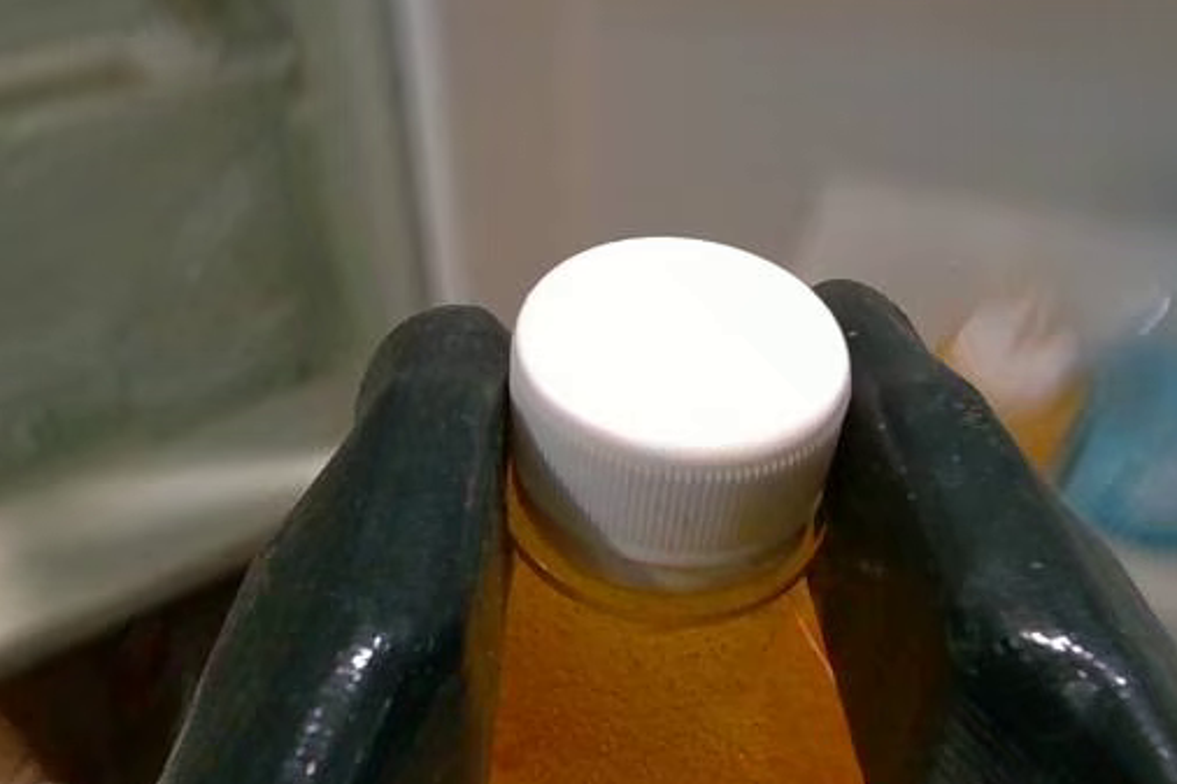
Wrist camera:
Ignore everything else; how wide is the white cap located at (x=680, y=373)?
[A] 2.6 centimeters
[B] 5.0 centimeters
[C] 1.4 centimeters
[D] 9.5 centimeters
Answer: A
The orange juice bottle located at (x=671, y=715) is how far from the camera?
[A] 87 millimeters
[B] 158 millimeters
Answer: A
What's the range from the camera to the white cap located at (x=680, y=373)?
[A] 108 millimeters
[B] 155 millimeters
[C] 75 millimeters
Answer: C
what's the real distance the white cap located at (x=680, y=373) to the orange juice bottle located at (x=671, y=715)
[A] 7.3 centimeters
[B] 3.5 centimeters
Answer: B
